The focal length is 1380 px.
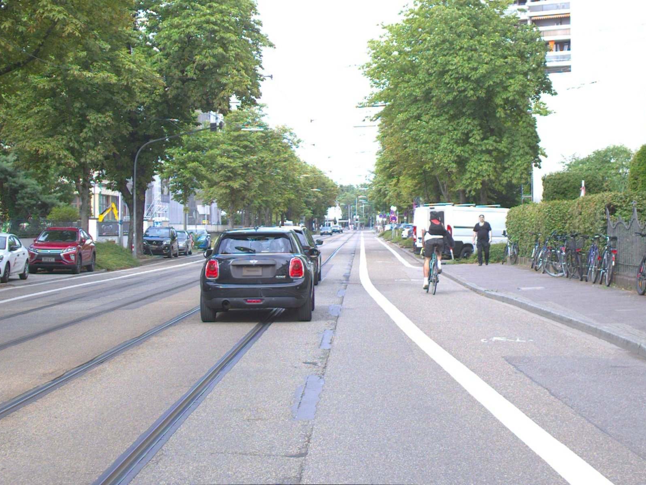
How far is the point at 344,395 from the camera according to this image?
12.3 metres

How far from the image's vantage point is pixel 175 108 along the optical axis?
2521 inches

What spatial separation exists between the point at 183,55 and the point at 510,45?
15.4 m

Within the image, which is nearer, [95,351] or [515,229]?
[95,351]

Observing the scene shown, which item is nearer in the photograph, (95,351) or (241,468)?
(241,468)

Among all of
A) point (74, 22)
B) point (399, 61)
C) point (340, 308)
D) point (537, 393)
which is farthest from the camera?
point (399, 61)

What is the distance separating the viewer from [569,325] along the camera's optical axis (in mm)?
20328

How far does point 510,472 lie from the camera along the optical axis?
847 centimetres

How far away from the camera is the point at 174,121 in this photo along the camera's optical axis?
64780mm

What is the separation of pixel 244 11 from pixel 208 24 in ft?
5.65

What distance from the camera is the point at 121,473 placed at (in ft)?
27.7

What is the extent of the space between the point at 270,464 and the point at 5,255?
3277 centimetres

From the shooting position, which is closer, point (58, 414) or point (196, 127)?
point (58, 414)

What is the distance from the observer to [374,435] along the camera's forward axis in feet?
32.4

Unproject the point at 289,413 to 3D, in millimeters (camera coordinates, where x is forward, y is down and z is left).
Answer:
(10919, 1342, 265)

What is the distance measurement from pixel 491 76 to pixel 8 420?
52.8m

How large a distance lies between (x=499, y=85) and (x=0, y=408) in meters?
52.0

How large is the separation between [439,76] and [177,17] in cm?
1268

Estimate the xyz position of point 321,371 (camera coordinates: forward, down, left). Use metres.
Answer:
(14.12, 1.30, 0.01)

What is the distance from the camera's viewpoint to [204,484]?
7.97 m

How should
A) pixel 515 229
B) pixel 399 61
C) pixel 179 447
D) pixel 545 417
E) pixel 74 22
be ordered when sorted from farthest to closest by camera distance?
pixel 399 61
pixel 515 229
pixel 74 22
pixel 545 417
pixel 179 447

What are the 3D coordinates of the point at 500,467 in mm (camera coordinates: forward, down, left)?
(8681, 1393, -1109)

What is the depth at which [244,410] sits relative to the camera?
11.1 m
